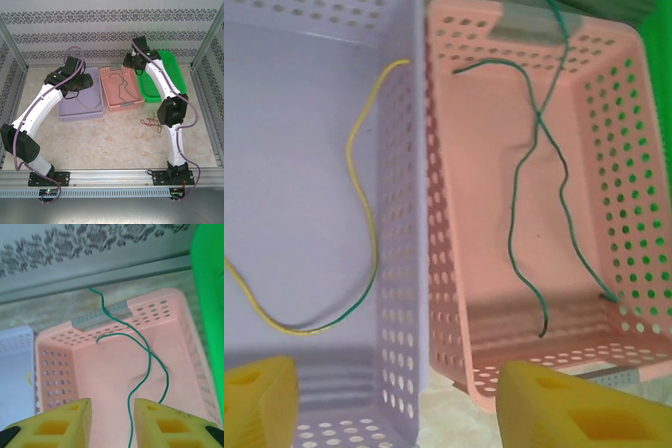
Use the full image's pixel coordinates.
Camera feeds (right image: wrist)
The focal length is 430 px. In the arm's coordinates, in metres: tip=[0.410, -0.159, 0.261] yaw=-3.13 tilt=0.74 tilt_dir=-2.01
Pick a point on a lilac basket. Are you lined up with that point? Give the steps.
Lilac basket: pixel (405, 176)
Spot straight below the gripper: (274, 330)
Offset right in the image ~ 0.076 m
Offset up in the image ~ 0.109 m
Image right, in the arm's axes = (cos(yaw), sin(yaw)) = (cos(-3.13), sin(-3.13)) = (-1.000, -0.012)
Image up, in the arm's axes = (-sin(yaw), cos(yaw)) = (0.012, -1.000)
Move = offset right * image right + offset up * image up = 0.076 * (-1.000, -0.012) + 0.109 * (0.012, -1.000) = (-0.075, -0.110) m
Target = tip + move = (0.410, -0.159) + (-0.075, -0.110) = (0.335, -0.269) m
Length of the move = sqrt((-0.075)**2 + (-0.110)**2) = 0.133 m
Lined up (within 0.02 m)? 0.133 >= 0.02, so no
